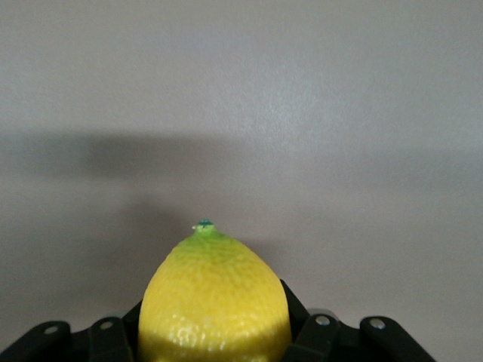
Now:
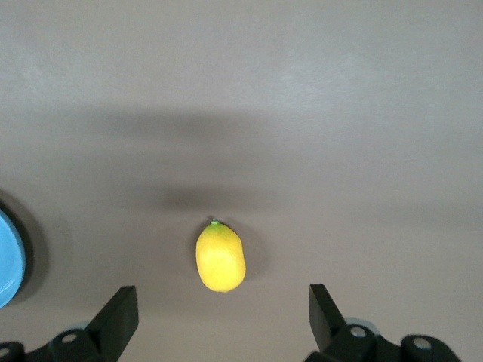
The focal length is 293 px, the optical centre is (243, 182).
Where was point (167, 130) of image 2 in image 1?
[89, 108]
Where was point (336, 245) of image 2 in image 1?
[381, 303]
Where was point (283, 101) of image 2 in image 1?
[300, 59]
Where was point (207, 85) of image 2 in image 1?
[166, 25]
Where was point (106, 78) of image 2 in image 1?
out of view
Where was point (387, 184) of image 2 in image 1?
[460, 201]
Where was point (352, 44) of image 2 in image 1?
out of view
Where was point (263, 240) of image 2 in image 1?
hidden
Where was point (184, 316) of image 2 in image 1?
out of view
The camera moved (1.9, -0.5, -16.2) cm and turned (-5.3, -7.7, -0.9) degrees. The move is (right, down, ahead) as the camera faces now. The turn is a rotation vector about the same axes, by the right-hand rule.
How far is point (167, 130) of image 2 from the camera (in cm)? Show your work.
Same point in image 1: (89, 108)
Lens distortion: small
Without the rotation = (89, 108) rotated by (5.3, 7.7, 0.9) degrees = (134, 82)
Parallax in y = 82 - 130 = -48 px
Pixels from centre = 82 - 182 = -100 px
Depth = (focal length * move down - pixels from centre * move ahead) / parallax = (293 * (-0.5) - (-100) * (-16.2)) / (-48) = (-146.5 - 1620) / (-48) = -1766.5 / (-48) = 36.8 cm
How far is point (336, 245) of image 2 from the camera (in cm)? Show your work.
Same point in image 1: (381, 303)
Lens distortion: small
Without the rotation = (381, 303) rotated by (5.3, 7.7, 0.9) degrees = (425, 283)
Parallax in x = 425 - 336 = 89 px
Pixels from centre = 425 - 243 = 182 px
Depth = (focal length * move right - pixels from centre * move ahead) / parallax = (293 * 1.9 - 182 * (-16.2)) / 89 = (556.7 - (-2948.4)) / 89 = 3505.1 / 89 = 39.4 cm
